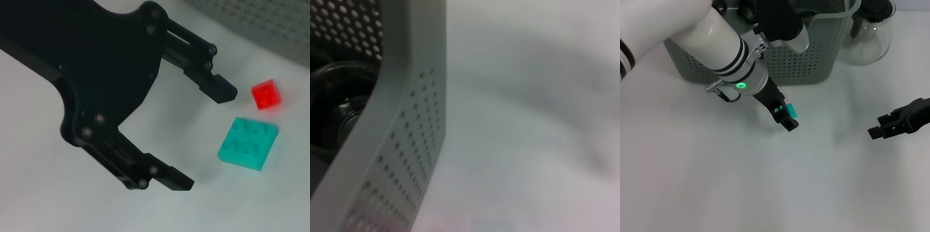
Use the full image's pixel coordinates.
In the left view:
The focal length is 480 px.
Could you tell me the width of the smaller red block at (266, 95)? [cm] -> 1.7
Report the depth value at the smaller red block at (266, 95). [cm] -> 32.8
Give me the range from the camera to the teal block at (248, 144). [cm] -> 31.5
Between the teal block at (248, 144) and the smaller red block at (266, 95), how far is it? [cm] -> 3.8
